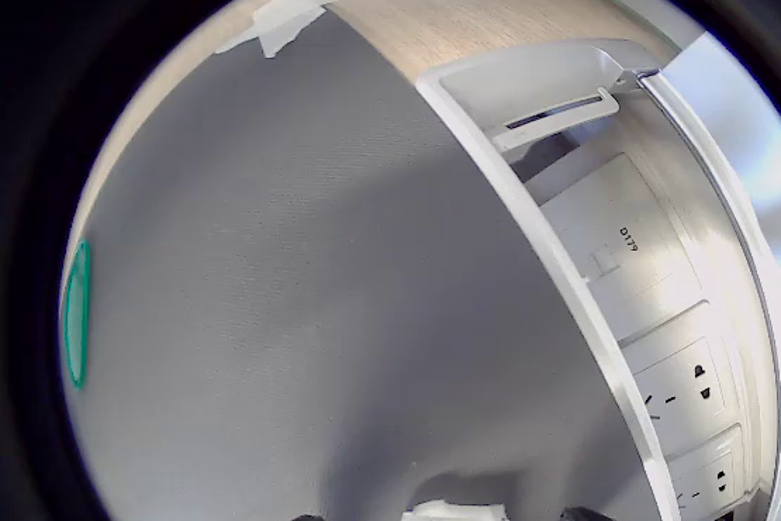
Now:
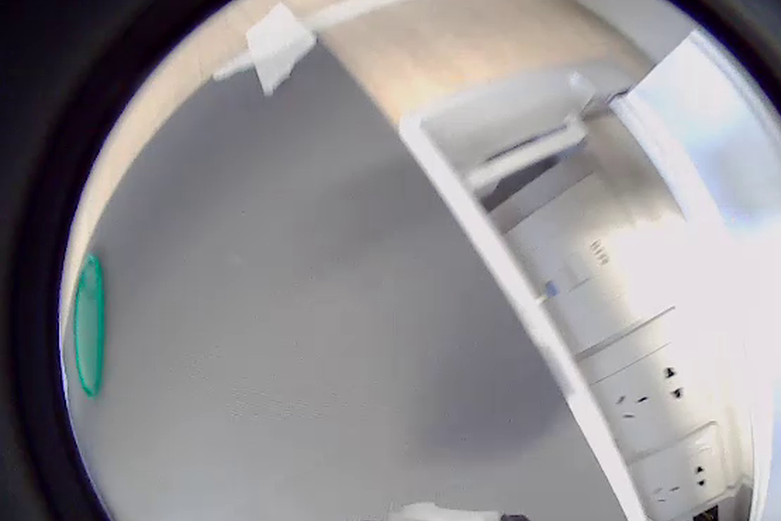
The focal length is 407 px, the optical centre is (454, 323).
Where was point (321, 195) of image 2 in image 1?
[324, 157]
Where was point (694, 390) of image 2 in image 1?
[721, 390]
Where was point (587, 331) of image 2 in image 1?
[615, 323]
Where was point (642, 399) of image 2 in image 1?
[669, 399]
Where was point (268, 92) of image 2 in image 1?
[270, 55]
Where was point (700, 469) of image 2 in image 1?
[721, 474]
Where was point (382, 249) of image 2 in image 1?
[392, 216]
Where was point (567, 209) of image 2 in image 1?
[594, 193]
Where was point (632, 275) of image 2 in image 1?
[662, 265]
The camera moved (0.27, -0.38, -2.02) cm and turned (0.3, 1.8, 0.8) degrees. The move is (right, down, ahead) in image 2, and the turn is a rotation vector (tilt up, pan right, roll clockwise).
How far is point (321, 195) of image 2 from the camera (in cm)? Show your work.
In image 1: (324, 157)
Lens distortion: too large to triangulate
Depth by eye: about 11.1 cm
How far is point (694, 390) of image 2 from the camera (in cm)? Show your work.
In image 1: (721, 390)
Lens distortion: too large to triangulate
Depth by eye: about 20.2 cm
